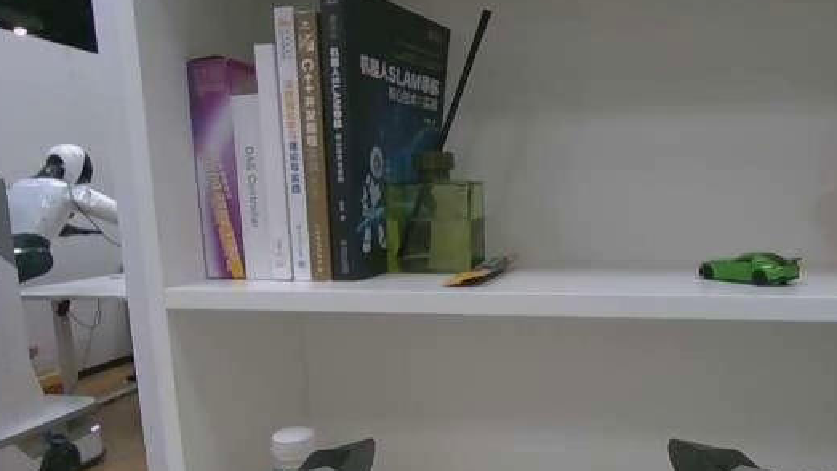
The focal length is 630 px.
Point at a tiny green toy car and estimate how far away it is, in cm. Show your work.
Location: (748, 268)
Opposite edges: (698, 269), (800, 269)
Size in the image = 800 − 698 = 102 px
Physical size ≈ 8.0 cm
Distance from the camera = focal length × physical size ÷ size in the image = 630 × 8.0 ÷ 102 = 49.4 cm
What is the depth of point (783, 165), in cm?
65.0
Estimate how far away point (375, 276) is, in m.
0.605
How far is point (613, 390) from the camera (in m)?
0.730
